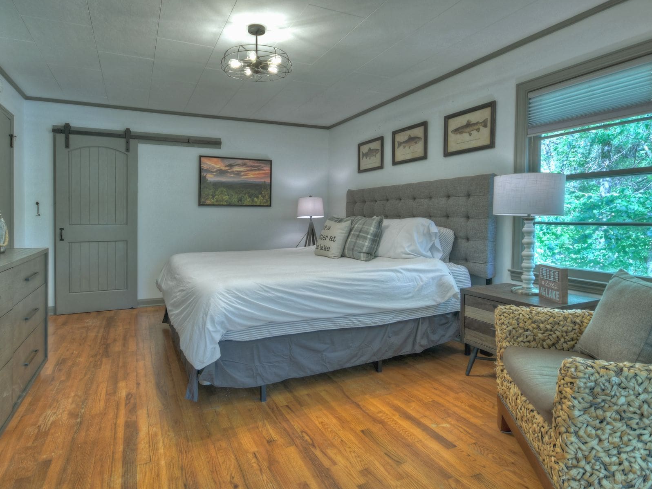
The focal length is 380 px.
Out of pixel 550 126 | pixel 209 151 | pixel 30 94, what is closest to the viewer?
pixel 550 126

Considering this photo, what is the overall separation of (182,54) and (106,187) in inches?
84.0

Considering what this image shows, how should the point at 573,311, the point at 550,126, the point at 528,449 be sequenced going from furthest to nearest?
the point at 550,126 → the point at 573,311 → the point at 528,449

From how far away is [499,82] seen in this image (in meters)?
3.23

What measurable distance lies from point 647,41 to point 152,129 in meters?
4.52

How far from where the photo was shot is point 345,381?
260 cm

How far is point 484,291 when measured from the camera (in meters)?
2.74

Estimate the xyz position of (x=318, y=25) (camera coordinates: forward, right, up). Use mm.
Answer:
(2625, -59, 1485)

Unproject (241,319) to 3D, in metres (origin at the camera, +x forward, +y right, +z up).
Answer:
(2.10, -0.48, -0.42)

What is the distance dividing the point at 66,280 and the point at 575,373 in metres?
4.74

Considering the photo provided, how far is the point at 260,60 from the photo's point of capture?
9.30ft

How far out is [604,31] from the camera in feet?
8.38

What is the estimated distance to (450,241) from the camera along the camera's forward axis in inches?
136

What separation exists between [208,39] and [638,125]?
2.86m

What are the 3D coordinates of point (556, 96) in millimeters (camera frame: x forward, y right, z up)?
(2878, 1616, 1045)

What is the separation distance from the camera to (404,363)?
2986 mm

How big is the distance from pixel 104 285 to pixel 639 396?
4754mm

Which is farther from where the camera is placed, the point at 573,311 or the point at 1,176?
the point at 1,176

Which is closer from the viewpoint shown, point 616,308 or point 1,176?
point 616,308

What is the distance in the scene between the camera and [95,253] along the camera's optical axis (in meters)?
4.31

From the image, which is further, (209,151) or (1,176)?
(209,151)

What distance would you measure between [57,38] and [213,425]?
2902 millimetres

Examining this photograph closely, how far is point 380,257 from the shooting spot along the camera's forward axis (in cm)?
338
